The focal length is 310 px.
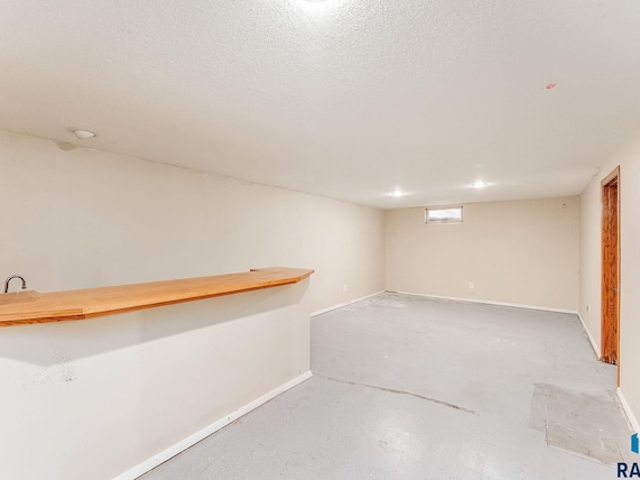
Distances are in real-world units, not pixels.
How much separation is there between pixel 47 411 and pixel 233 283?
111 cm

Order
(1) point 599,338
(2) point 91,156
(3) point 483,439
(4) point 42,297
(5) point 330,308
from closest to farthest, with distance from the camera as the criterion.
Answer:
(4) point 42,297 → (3) point 483,439 → (2) point 91,156 → (1) point 599,338 → (5) point 330,308

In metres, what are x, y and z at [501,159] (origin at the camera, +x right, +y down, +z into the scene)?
(1.80, -0.80, 3.18)

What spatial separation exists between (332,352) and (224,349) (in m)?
1.74

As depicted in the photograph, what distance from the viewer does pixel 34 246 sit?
2.31m

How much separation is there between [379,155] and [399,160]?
1.05ft

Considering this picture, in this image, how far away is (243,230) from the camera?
407 cm

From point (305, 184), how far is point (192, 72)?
2935mm

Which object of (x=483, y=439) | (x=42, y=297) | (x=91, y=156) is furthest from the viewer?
(x=91, y=156)

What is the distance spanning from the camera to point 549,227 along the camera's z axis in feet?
19.1

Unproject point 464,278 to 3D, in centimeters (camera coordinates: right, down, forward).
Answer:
(303, 81, 670)

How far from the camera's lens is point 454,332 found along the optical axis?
446 cm

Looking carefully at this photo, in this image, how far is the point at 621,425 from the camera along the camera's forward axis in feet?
7.40

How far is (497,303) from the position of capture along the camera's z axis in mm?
6342

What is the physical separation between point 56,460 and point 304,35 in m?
2.22

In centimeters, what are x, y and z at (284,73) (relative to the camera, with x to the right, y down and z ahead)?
(-18, -81, 151)

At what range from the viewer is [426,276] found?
7159 millimetres

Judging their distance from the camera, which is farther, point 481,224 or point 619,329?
point 481,224

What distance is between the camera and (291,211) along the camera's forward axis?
16.1 ft

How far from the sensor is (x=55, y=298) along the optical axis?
154 centimetres

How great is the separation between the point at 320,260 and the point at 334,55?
4.27 m

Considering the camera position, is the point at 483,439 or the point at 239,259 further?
the point at 239,259

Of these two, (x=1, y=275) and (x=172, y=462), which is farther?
(x=1, y=275)
